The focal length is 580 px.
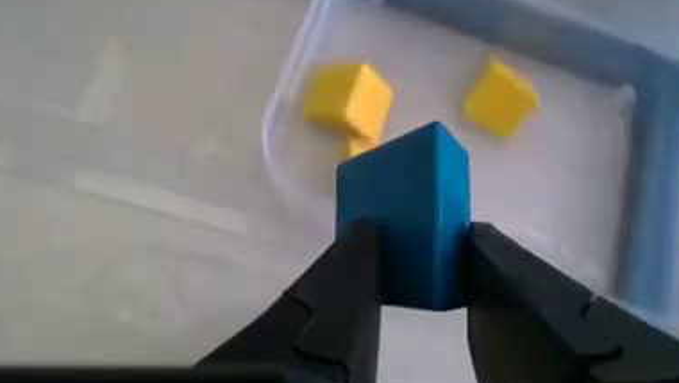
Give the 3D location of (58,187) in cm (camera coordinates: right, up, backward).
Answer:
(-13.2, 0.2, -27.6)

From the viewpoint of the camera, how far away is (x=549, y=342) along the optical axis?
0.222 ft

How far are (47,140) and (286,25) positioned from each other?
0.134m

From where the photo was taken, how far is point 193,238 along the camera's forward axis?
0.917 ft

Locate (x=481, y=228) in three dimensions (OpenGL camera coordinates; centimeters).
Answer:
(2.5, -0.6, -10.1)

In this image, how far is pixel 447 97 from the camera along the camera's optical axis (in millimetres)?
317

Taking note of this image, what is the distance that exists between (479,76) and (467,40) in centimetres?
2.5

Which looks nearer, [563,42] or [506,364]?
[506,364]

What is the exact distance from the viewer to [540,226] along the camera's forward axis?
1.003 feet

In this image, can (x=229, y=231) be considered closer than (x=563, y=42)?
Yes

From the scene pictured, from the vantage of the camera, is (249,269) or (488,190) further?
(488,190)

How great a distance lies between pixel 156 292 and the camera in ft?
0.889

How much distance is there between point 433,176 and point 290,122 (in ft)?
0.699

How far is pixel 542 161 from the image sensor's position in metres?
0.315

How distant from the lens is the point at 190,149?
0.290m

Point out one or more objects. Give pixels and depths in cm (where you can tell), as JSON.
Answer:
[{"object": "clear tray", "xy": [647, 222]}, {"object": "blue block", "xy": [404, 208], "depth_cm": 9.8}]

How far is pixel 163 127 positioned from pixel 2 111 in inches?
2.97

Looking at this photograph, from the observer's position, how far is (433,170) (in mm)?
95
